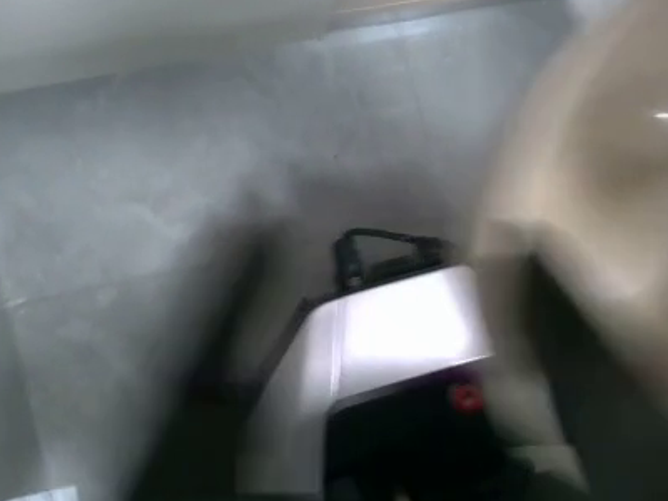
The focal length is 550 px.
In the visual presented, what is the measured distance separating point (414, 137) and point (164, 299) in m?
0.394

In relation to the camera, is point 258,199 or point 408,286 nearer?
point 408,286

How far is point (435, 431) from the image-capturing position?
489 mm

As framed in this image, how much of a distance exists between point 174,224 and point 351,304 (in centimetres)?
32.6

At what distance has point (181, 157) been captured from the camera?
0.698m

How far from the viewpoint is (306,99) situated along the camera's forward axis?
2.356 ft

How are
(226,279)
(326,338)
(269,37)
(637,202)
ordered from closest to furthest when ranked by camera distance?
(637,202), (326,338), (269,37), (226,279)

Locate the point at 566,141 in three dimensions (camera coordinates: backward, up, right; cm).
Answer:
(-17.0, 3.5, 7.4)

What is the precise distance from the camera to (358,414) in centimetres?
47.9

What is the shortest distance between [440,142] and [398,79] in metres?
0.102

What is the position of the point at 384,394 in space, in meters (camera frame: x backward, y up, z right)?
(-0.478, -0.129, 0.045)

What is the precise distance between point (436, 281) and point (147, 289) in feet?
1.301

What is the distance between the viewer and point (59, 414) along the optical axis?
68.5 centimetres

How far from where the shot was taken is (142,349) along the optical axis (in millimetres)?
696

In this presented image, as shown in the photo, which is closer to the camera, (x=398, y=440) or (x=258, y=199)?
(x=398, y=440)

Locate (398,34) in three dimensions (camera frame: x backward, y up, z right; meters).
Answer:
(-0.734, 0.292, 0.087)

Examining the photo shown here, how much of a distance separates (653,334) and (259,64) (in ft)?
2.075

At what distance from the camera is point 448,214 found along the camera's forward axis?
0.738 m

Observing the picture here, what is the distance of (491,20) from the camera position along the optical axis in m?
0.749

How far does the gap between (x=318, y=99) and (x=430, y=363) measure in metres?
0.399

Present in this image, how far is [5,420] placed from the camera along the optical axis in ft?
2.043

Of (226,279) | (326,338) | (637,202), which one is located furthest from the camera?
(226,279)

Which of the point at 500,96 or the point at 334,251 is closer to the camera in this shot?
the point at 334,251
